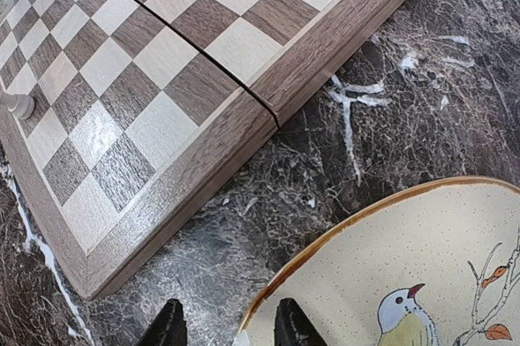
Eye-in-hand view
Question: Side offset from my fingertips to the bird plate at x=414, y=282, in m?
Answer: right 0.087 m

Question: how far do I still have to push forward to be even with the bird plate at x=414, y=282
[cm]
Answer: 1.9 cm

